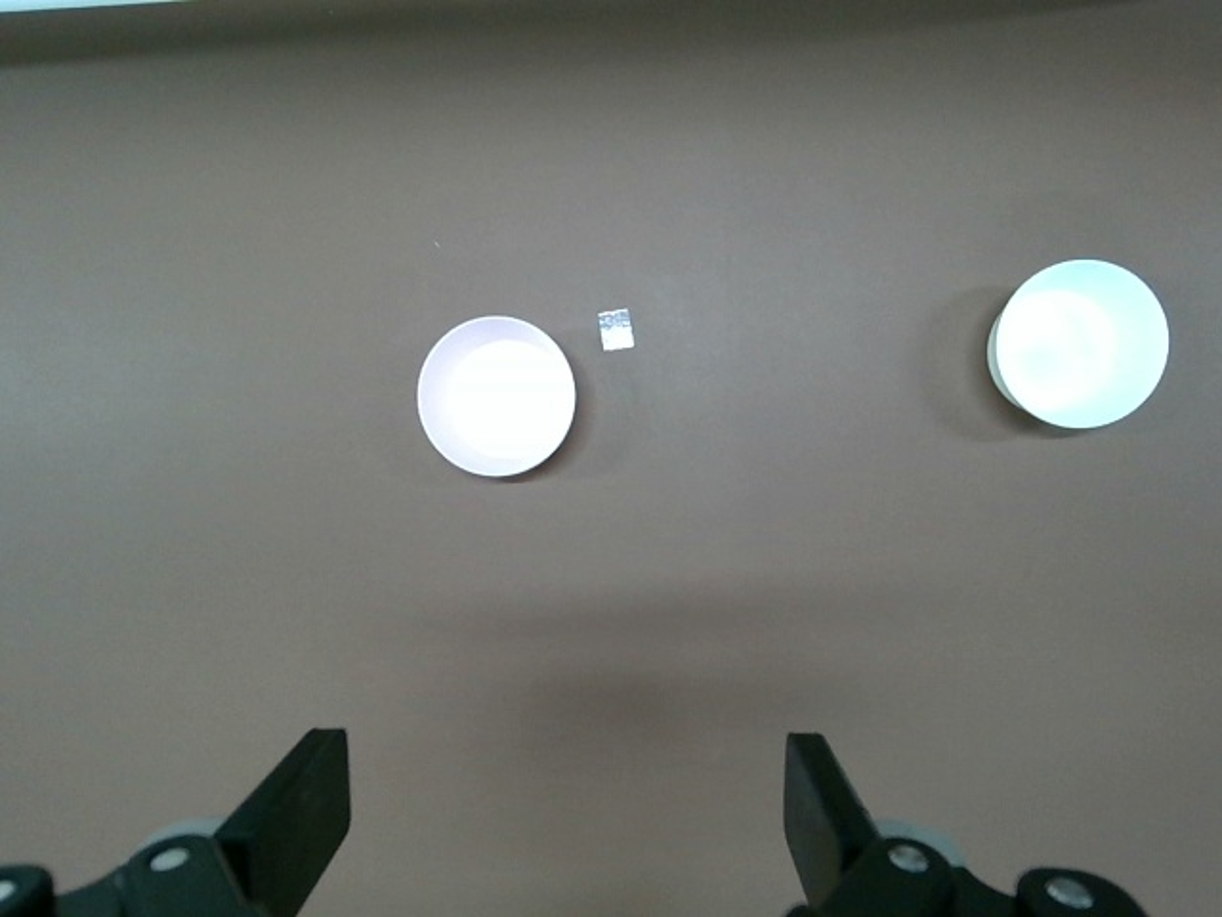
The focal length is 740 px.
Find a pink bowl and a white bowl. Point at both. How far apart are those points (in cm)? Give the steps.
Pink bowl: at (499, 396), depth: about 59.2 cm
White bowl: at (1079, 342), depth: about 54.8 cm
Offset across the image: about 44.1 cm
Depth offset = 59.2 - 54.8 = 4.4 cm
Distance = sqrt(offset across the image^2 + depth offset^2) = sqrt(44.1^2 + 4.4^2) = 44.3 cm
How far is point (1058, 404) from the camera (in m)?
0.549
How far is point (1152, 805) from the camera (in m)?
0.563
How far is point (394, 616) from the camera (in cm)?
60.3
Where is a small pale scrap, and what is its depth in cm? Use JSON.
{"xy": [615, 331], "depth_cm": 58.7}
